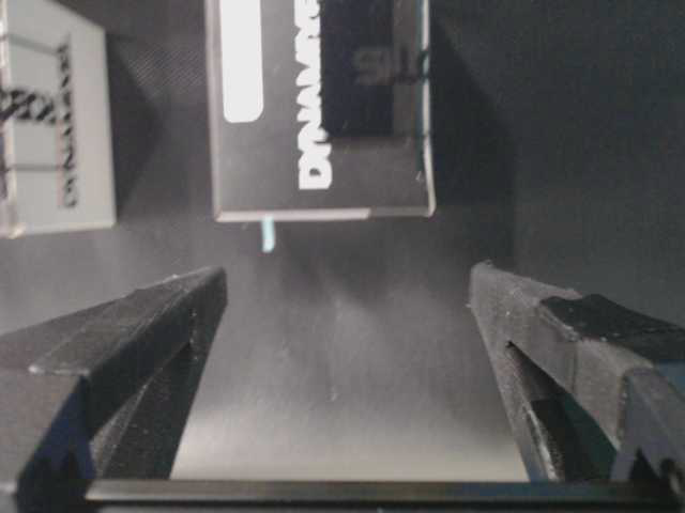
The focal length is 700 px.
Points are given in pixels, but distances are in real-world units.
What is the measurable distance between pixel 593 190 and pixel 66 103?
5.64 inches

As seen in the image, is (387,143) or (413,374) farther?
(413,374)

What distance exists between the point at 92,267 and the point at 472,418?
122 mm

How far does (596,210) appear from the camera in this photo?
0.193 meters

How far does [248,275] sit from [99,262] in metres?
0.046

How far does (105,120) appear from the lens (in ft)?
0.661

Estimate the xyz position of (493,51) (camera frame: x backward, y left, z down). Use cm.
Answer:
(-19.2, -4.3, -5.9)

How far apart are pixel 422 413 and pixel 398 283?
3.9cm

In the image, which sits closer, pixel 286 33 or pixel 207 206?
pixel 286 33

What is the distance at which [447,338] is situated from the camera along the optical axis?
201 millimetres

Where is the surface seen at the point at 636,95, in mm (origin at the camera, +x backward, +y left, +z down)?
(-189, -81, -47)

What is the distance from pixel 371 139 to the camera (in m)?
0.146

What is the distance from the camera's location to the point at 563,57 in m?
0.190

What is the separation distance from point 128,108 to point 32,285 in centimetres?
6.2

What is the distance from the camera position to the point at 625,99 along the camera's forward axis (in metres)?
0.190

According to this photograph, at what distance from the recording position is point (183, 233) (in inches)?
8.13

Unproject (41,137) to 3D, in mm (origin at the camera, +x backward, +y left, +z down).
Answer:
(-168, 72, -31)

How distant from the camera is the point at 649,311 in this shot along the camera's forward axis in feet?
0.639

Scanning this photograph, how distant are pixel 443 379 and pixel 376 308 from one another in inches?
1.13

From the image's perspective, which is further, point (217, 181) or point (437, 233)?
point (437, 233)

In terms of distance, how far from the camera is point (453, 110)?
0.639ft
